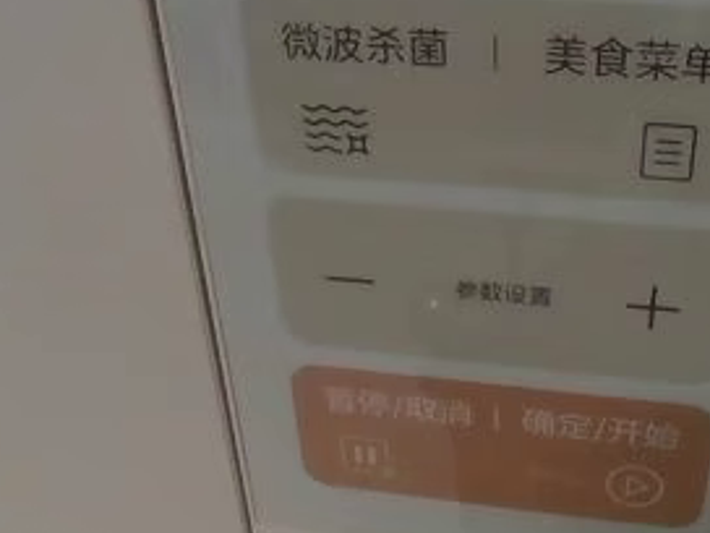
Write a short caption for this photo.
Close-up of a Chinese-labelled appliance panel
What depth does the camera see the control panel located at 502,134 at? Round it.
0.12 meters
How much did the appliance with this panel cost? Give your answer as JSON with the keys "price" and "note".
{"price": null, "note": "The photo doesn't show what the appliance cost."}
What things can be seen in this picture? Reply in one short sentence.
There is an appliance control panel with Chinese labels, icons, grey button areas and an orange button area, next to a plain pale surface.
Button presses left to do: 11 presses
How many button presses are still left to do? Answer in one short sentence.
There are 11 presses left to do.
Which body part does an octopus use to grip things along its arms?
Its suckers
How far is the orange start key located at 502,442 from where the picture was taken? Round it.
0.14 meters
